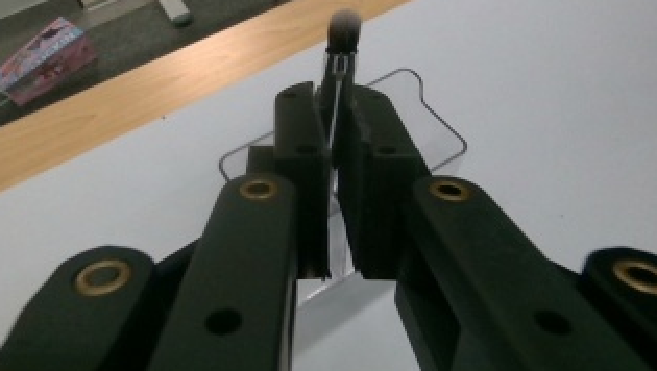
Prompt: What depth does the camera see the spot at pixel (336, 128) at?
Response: 10.8 cm

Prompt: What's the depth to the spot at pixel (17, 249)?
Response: 31.7 cm

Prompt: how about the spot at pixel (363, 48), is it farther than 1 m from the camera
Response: no

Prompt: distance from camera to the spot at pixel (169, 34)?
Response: 143.1 cm

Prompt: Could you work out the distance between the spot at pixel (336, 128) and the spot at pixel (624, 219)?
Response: 30.5 cm

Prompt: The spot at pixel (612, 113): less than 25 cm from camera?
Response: no

